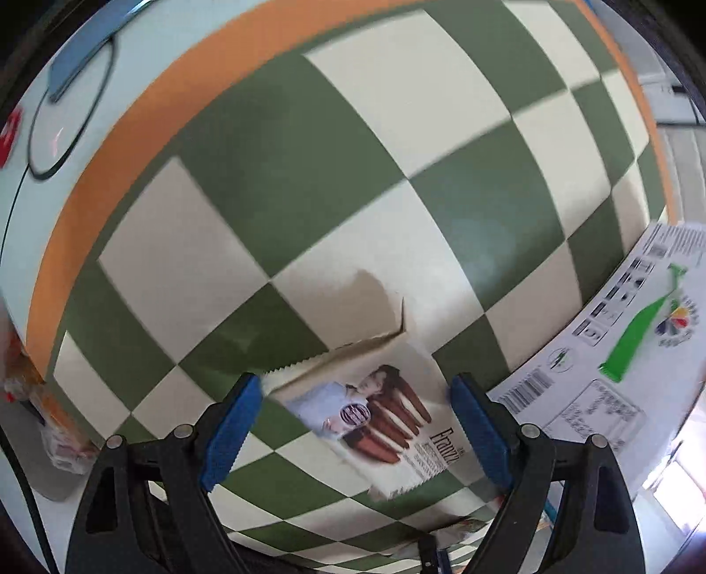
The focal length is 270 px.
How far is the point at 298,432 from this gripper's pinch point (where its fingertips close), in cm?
5.7

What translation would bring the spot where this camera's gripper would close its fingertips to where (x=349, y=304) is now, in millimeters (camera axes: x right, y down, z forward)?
(-2, -31, -11)

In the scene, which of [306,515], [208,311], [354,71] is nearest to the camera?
[354,71]

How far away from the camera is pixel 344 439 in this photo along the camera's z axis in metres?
0.119

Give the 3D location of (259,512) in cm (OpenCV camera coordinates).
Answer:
(-8.5, 19.2, 17.5)

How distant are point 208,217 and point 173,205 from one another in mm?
20

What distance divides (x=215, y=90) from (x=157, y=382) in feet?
0.512

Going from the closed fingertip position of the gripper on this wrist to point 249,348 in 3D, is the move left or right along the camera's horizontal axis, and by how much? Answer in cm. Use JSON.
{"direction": "left", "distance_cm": 5.0}

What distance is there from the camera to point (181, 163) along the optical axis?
0.091m

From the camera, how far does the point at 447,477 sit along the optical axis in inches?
6.92

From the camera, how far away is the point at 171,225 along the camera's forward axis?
99mm

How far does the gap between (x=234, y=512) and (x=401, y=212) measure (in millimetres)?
277

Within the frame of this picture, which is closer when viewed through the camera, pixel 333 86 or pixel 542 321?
pixel 333 86

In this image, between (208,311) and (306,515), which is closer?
(208,311)

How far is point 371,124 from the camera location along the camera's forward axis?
9.4 centimetres

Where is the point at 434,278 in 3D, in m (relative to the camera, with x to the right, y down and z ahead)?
(0.036, -0.008, 0.120)

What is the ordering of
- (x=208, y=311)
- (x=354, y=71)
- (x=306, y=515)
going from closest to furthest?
(x=354, y=71) < (x=208, y=311) < (x=306, y=515)

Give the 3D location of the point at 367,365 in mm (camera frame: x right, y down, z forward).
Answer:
(6, 30, 117)

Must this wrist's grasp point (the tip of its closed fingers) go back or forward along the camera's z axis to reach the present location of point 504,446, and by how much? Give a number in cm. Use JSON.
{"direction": "back", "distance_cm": 6.6}

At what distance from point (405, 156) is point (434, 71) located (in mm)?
48

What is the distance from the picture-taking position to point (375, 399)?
11.9 cm

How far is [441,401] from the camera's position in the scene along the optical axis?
125mm

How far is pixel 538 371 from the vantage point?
0.444 feet

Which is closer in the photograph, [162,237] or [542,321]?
[162,237]

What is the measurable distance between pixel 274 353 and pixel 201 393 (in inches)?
2.16

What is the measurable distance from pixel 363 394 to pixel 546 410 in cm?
10.4

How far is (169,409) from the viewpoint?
0.130 m
